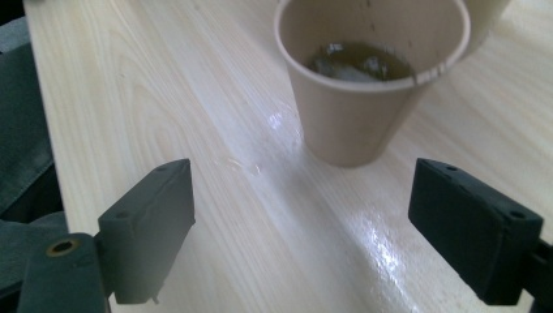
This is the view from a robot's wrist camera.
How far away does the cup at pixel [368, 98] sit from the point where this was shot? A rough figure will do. 10 cm
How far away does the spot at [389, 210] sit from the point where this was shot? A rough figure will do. 16 cm
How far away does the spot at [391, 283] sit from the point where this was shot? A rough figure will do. 14 cm
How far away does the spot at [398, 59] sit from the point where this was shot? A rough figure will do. 15 cm
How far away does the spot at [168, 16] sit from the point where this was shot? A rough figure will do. 26 cm
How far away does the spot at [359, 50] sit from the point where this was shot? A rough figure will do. 15 cm
